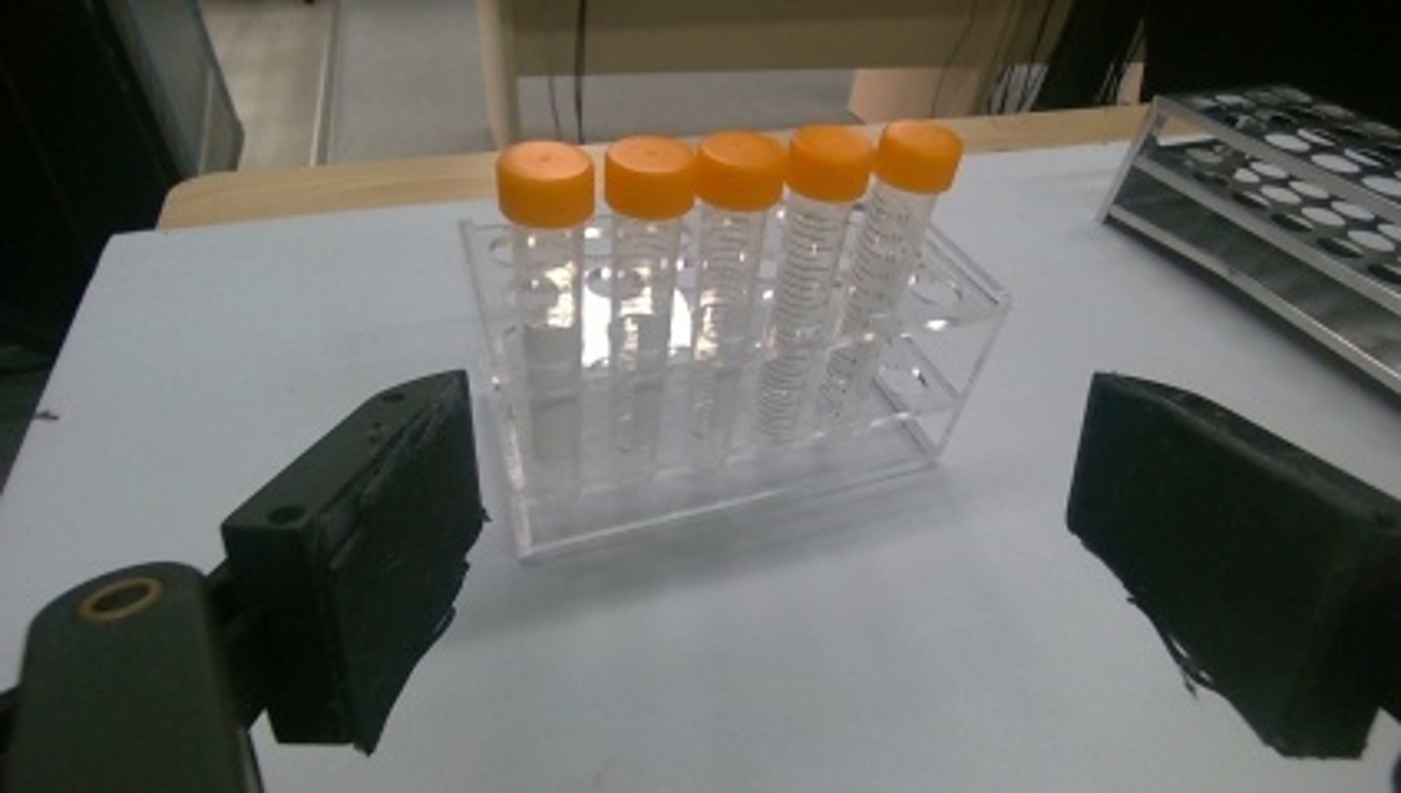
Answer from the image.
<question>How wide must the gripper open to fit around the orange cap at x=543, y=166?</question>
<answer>0.019 m, roughly.</answer>
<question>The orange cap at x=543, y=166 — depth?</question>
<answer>0.150 m from the camera.</answer>
